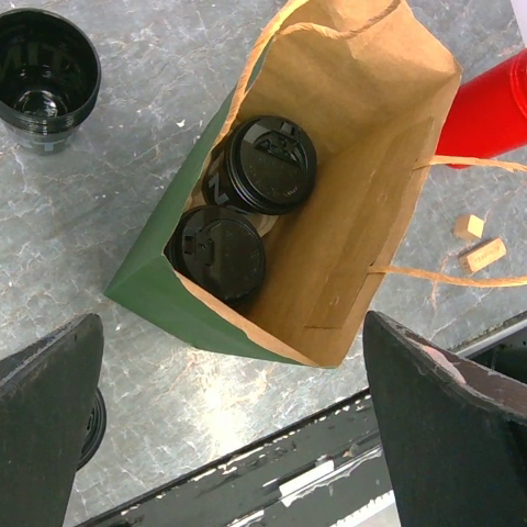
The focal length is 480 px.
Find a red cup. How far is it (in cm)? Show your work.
Position in the image: (499, 120)
Endpoints: (478, 77), (510, 150)
Span in the image = sqrt((510 - 478)^2 + (150 - 77)^2) = 80 px
Physical span ≈ 9.6 cm
Distance from the camera = focal length * physical span / span in the image = 480 * 9.6 / 80 = 57.6 cm
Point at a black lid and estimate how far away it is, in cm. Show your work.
Position in the image: (272, 154)
Endpoints: (272, 116), (272, 213)
Span in the image = 213 - 116 = 97 px
Physical span ≈ 8.4 cm
Distance from the camera = focal length * physical span / span in the image = 480 * 8.4 / 97 = 41.6 cm
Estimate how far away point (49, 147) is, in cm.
44.7
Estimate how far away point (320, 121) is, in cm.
41.2
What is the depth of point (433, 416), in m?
0.096
